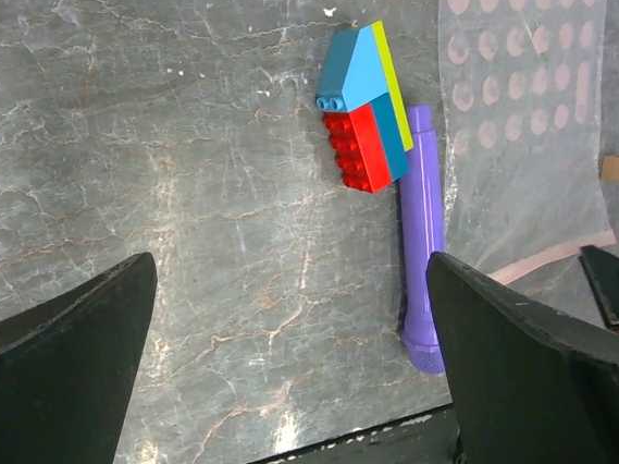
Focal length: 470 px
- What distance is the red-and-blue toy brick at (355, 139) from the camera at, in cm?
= 32.9
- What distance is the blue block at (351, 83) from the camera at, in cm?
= 31.6
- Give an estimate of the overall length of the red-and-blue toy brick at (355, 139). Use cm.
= 6.0
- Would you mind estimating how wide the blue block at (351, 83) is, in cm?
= 4.4
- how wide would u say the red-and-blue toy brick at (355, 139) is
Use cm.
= 3.5
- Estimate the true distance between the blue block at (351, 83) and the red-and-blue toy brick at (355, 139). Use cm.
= 3.9
